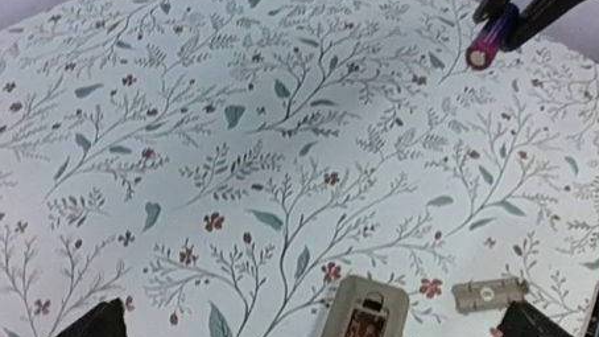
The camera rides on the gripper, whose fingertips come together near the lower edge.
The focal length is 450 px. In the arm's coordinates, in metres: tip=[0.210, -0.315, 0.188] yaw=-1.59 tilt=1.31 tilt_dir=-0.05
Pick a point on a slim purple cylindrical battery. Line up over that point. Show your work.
Slim purple cylindrical battery: pixel (498, 29)
Where the gripper would land: below the image
Error right in the image ≈ 0.063 m
Error up in the image ≈ 0.093 m
Image right, in the arm's axes = (cos(yaw), sin(yaw)) = (cos(-1.59), sin(-1.59)) = (-0.019, -1.000)
Image up, in the arm's axes = (-sin(yaw), cos(yaw)) = (1.000, -0.019)
Move = error right × image right + error up × image up = 0.063 × (-0.019, -1.000) + 0.093 × (1.000, -0.019) = (0.092, -0.065) m
Goal = tip + move = (0.210, -0.315) + (0.092, -0.065) = (0.302, -0.380) m
Length of the move = √(0.092² + (-0.065)²) = 0.113 m
Lined up already (within 0.02 m)? 0.113 ≥ 0.02, so no
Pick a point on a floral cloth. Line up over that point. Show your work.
Floral cloth: pixel (250, 123)
Where the gripper would land: below the image
Error right in the image ≈ -0.037 m
Error up in the image ≈ 0.265 m
Image right, in the arm's axes = (cos(yaw), sin(yaw)) = (cos(-1.59), sin(-1.59)) = (-0.019, -1.000)
Image up, in the arm's axes = (-sin(yaw), cos(yaw)) = (1.000, -0.019)
Move = error right × image right + error up × image up = -0.037 × (-0.019, -1.000) + 0.265 × (1.000, -0.019) = (0.266, 0.032) m
Goal = tip + move = (0.210, -0.315) + (0.266, 0.032) = (0.476, -0.283) m
Length of the move = √(0.266² + 0.032²) = 0.268 m
Lined up already (within 0.02 m)? 0.268 ≥ 0.02, so no
